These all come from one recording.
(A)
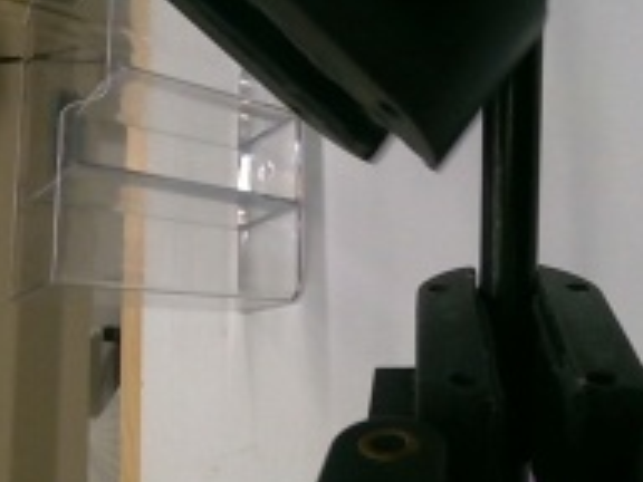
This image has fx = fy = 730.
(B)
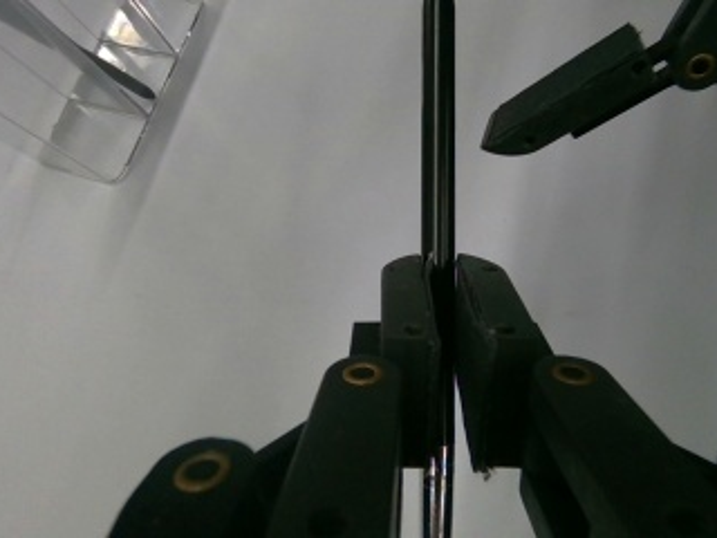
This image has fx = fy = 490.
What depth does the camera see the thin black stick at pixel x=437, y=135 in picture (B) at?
88 millimeters.
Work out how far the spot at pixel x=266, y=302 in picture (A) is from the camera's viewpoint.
329 millimeters.
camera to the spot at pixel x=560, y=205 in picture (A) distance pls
209 millimeters.
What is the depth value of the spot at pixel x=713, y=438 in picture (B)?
191 millimeters.
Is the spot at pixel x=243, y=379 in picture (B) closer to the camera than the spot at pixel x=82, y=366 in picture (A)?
Yes.
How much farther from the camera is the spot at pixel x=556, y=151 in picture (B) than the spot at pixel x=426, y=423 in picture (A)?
163 millimeters.
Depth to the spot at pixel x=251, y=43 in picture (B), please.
287 millimeters.
